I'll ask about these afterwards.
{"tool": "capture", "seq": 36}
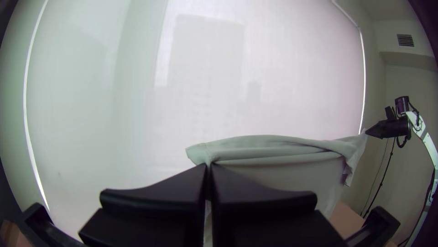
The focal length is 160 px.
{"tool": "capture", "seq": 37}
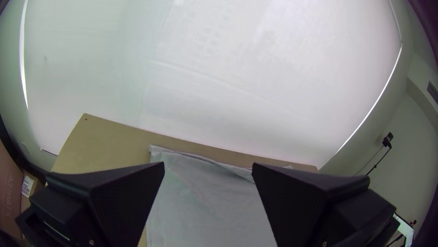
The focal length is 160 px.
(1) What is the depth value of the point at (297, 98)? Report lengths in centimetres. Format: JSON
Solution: {"result_cm": 52.4}
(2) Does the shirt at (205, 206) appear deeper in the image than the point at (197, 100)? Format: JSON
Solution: {"result": false}
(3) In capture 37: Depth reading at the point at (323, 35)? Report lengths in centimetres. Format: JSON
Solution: {"result_cm": 36.0}
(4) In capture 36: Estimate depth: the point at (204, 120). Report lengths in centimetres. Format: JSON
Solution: {"result_cm": 47.7}
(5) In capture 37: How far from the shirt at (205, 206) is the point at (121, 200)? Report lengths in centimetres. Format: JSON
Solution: {"result_cm": 37.6}
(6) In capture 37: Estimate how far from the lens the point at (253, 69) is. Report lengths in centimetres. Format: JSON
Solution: {"result_cm": 43.5}
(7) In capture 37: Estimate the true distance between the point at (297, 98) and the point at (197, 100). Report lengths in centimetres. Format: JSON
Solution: {"result_cm": 37.2}
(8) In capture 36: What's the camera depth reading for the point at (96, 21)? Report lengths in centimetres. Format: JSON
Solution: {"result_cm": 33.3}
